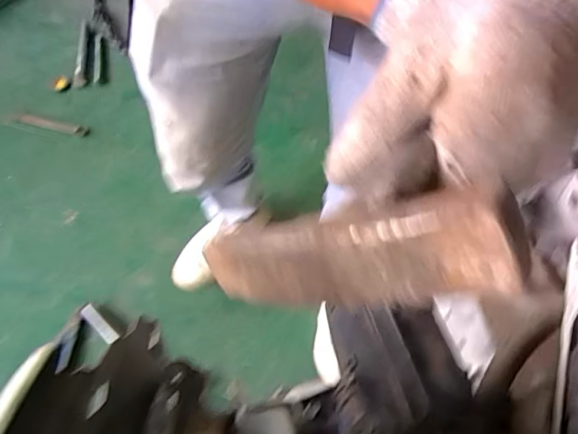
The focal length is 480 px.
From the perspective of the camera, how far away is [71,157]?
135.6 centimetres

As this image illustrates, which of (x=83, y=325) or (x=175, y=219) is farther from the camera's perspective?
(x=175, y=219)

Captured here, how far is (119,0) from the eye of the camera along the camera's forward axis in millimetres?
1712

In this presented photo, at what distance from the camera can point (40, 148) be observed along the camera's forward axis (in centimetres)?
138.2

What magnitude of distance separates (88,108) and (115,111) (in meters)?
0.10

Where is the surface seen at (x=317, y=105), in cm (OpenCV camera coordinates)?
(8.2, -32.5, 139.0)

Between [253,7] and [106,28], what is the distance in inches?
53.42

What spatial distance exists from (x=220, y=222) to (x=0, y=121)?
2.794 ft

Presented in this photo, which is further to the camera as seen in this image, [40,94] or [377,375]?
[40,94]

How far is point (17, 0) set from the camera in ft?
5.93

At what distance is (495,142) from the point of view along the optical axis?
16.2 cm

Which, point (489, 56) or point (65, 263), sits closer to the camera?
point (489, 56)

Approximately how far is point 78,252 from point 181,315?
0.34 m

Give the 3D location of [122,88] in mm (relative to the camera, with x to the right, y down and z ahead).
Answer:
(-523, -405, 1493)

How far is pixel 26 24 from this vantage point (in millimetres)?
1677

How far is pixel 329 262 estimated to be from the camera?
0.12 m

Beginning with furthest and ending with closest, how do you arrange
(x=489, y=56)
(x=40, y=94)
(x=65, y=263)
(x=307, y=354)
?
(x=40, y=94), (x=65, y=263), (x=307, y=354), (x=489, y=56)

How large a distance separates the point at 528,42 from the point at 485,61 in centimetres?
1.5

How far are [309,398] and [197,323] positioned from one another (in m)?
0.69

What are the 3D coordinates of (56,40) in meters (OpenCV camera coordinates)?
(-0.801, -0.608, 1.637)

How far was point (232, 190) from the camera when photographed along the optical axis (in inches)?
35.54

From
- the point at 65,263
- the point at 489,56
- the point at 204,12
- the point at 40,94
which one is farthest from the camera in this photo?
the point at 40,94

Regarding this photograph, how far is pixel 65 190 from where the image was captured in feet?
4.25
